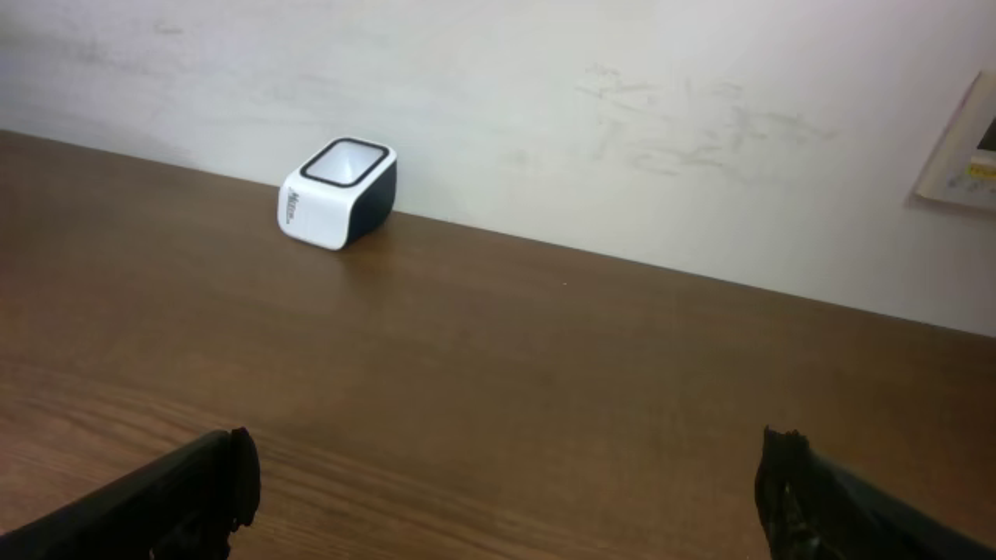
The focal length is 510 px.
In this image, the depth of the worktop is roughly 0.42 m.
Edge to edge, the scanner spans 0.12 m.
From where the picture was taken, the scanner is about 0.52 m away.
